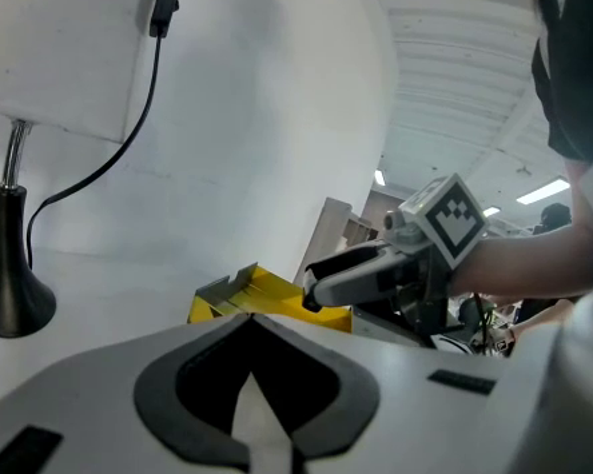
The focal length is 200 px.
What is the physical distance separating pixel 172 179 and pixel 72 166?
0.182 meters

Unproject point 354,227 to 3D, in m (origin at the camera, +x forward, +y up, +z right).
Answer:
(1.274, 0.055, 0.362)

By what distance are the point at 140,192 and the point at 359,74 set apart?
1.167 meters

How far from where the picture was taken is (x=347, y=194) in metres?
1.330

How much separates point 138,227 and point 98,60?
0.975ft

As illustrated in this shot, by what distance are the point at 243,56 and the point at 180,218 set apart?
39.5 centimetres

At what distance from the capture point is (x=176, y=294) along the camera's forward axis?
0.281 meters

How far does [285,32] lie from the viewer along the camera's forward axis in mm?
396

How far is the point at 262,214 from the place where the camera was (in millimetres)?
628

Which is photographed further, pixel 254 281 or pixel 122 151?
pixel 254 281

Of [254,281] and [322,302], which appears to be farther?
[254,281]

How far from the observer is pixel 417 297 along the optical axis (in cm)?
20.4

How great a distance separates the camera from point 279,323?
0.099 m

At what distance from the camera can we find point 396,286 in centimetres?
19.4

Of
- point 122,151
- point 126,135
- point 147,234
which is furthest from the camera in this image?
point 147,234

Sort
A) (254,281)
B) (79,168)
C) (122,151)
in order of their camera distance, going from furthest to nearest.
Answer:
(254,281) > (79,168) > (122,151)

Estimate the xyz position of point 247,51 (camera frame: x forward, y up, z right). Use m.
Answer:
(0.339, 0.420, -0.089)

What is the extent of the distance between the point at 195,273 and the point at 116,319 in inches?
7.79

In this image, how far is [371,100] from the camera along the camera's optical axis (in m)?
1.158

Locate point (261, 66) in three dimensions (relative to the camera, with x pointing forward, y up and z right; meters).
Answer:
(0.388, 0.415, -0.066)

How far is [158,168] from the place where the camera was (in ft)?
0.974

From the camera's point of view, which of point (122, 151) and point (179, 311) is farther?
point (179, 311)

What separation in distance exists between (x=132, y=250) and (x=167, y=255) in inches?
3.26
